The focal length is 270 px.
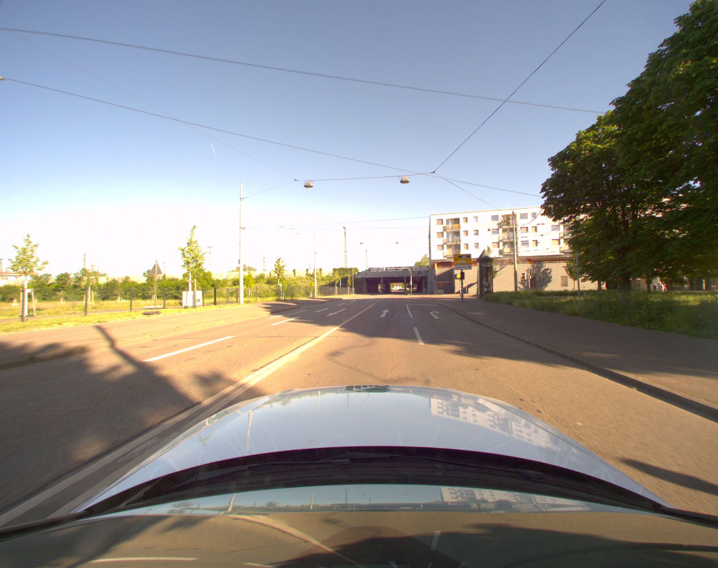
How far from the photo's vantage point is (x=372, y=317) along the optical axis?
13.8 meters

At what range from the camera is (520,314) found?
13510 mm

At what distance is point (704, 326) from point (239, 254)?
25.1m

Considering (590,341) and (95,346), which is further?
(95,346)

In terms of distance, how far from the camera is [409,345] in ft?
22.7

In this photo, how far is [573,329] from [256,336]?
33.0 feet

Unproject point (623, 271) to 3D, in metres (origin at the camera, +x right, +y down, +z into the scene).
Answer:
(16.65, -0.69, 17.22)

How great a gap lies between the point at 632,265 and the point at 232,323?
24.8 metres

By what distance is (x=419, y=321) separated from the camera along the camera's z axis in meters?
12.0

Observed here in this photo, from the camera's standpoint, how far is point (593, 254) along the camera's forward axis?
1933 centimetres

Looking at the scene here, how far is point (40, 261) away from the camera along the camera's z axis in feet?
67.1

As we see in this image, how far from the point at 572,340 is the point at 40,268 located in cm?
3303

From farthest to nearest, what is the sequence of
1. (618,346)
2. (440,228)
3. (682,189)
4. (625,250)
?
(440,228), (625,250), (682,189), (618,346)

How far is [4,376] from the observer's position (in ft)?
16.4

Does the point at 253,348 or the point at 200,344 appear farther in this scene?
the point at 200,344

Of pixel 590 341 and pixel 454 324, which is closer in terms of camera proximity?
pixel 590 341

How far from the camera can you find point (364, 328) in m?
9.97

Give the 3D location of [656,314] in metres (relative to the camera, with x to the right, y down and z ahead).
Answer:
(9.39, 1.00, 8.61)

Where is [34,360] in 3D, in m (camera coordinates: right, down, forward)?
(-7.72, 1.82, 6.30)

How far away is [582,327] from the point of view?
8884 mm

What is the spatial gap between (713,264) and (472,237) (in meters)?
42.4

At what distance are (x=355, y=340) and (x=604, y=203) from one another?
18789mm

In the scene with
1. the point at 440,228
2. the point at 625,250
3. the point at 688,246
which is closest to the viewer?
the point at 688,246
